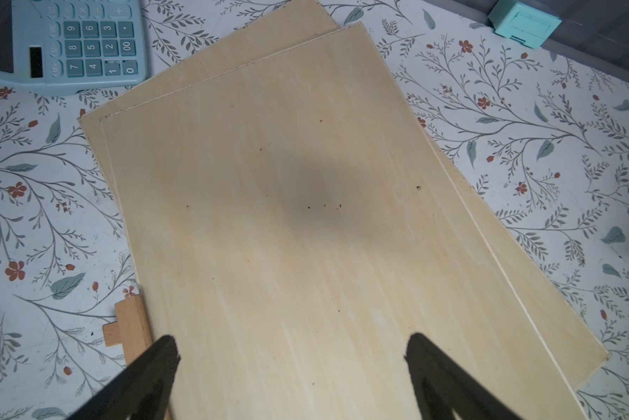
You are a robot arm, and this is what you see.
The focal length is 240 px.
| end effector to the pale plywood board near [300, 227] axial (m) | 0.122 |
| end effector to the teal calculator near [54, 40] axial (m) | 0.238 |
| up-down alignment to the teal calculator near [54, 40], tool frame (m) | 0.126 up |
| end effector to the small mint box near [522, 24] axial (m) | 0.300 |
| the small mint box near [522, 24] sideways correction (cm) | 29.0 right |
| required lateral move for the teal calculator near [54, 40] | left |
